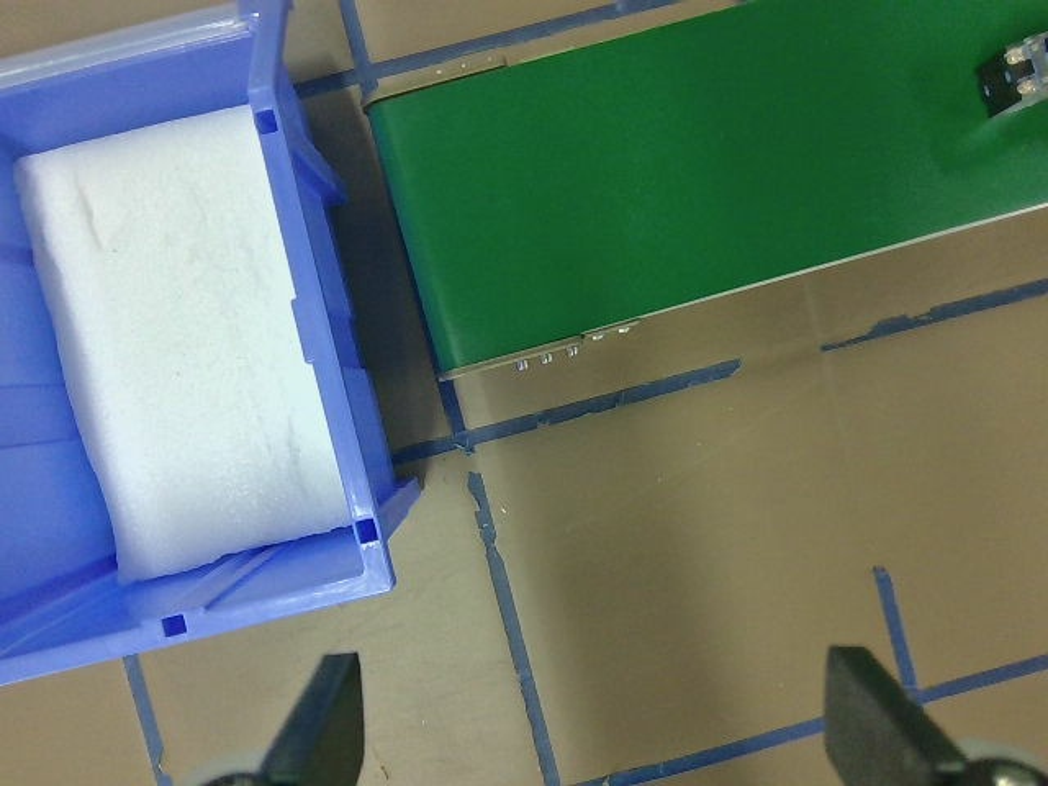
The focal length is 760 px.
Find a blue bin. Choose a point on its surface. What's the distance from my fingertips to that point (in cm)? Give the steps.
Where the fingertips would meet: at (587, 667), depth ≈ 16.0 cm
Blue bin: at (67, 614), depth ≈ 39.9 cm
Ahead = object depth - fingertip depth = 39.9 - 16.0 = 23.9 cm
Right of the fingertips ≈ -25.7 cm
Down from the fingertips ≈ 6.0 cm
Straight-line distance = √(ahead² + right² + down²) = √(23.9² + (-25.7)² + 6.0²) = 35.6 cm
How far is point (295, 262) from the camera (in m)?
0.349
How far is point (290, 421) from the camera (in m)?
0.453
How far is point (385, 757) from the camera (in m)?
0.489
